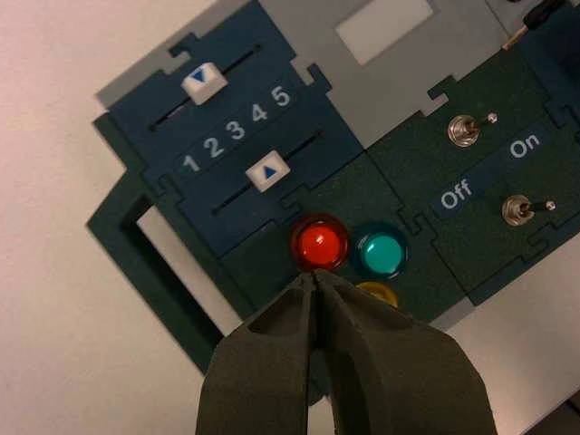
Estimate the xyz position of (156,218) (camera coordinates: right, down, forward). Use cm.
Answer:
(-10.1, 0.1, 29.6)

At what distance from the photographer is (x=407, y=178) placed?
0.213 metres

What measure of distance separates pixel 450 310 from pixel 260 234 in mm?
114

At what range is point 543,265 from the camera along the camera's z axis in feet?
1.002

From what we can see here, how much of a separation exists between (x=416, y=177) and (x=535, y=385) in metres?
0.226

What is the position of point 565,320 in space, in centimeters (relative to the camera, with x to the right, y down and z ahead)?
(21.8, 8.2, 31.0)

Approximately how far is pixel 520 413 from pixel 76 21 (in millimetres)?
460

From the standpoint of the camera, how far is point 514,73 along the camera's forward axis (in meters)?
0.210

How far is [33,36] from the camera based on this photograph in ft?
0.941

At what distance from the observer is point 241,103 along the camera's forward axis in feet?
0.678

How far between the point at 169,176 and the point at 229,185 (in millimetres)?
32

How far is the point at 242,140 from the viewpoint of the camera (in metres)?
0.208

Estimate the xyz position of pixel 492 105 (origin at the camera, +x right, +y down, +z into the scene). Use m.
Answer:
(0.109, -0.060, 0.211)

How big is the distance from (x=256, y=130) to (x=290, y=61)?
40 mm

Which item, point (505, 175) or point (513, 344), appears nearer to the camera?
point (505, 175)

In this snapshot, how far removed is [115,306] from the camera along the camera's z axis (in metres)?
0.301

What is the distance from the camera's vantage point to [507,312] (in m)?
0.308

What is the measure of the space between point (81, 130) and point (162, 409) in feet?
0.738

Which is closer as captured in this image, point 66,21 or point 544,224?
point 544,224

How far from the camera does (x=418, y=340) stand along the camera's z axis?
83 mm

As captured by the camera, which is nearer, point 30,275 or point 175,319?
point 175,319
